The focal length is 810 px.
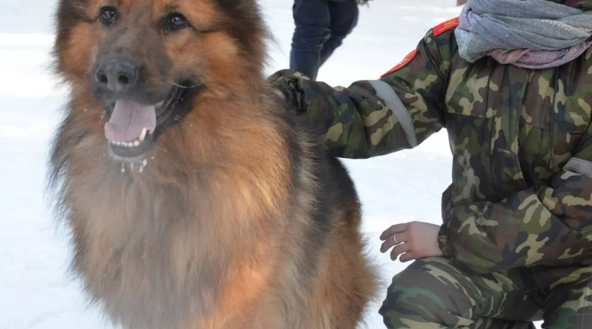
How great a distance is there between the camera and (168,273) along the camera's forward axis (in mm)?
2400

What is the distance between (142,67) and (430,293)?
1.11m

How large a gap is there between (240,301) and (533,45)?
1.17 metres

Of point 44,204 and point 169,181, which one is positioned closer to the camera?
point 169,181

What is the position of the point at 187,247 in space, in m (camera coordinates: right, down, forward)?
(-0.32, 0.24, 2.39)

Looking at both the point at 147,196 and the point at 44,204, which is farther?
the point at 44,204

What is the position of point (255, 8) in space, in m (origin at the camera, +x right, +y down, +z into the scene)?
(-0.13, -0.49, 2.54)

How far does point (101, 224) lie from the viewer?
2.45 meters

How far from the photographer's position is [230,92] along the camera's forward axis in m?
2.42

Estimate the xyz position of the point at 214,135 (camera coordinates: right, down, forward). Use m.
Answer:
(-0.24, -0.09, 2.42)

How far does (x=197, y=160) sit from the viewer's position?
2.41 metres

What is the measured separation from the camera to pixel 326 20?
16.5ft

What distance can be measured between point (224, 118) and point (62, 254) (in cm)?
174

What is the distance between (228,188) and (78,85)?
1.77 feet

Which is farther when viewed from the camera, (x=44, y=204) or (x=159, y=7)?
(x=44, y=204)

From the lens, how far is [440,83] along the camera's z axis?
2.78m

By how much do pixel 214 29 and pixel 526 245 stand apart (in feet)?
3.68

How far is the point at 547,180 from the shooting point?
255cm

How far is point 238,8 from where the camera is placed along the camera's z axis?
2.48 meters

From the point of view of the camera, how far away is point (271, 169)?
247cm

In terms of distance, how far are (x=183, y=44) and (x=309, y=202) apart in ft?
2.16
